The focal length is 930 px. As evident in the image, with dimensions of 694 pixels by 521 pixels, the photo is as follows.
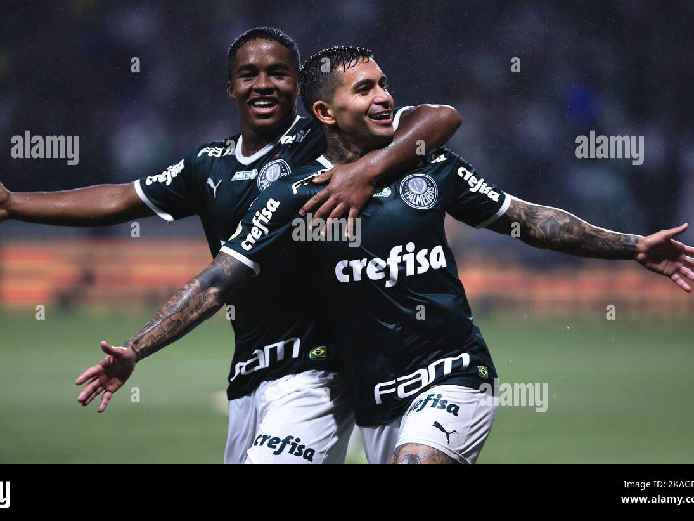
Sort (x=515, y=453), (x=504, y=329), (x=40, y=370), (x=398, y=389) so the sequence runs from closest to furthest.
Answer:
(x=398, y=389), (x=515, y=453), (x=40, y=370), (x=504, y=329)

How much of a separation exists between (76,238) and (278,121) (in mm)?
8511

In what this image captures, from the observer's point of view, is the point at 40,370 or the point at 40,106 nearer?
the point at 40,370

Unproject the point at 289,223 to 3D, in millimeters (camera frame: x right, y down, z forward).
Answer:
(-222, -143, 3637)

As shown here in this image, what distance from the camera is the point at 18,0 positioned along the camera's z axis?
44.0ft

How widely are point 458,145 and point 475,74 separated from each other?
97 centimetres

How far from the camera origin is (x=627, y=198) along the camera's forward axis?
12.4 m

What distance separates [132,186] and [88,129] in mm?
8702

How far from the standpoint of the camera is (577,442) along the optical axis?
678cm

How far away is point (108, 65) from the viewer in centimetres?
1278

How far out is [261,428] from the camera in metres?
3.74

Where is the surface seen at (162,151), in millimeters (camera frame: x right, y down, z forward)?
(-2521, -1482, 12713)

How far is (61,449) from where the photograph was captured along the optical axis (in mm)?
6481

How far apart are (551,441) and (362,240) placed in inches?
152

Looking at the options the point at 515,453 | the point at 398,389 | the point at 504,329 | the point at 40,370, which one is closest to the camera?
the point at 398,389

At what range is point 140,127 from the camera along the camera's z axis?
12769 millimetres

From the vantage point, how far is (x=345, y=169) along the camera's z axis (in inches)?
141

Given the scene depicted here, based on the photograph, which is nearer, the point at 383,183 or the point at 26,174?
the point at 383,183

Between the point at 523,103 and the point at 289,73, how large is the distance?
8985 millimetres

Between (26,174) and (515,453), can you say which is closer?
(515,453)

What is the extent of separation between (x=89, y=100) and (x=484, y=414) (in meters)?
10.3

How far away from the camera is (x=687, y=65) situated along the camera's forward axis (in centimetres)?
1253
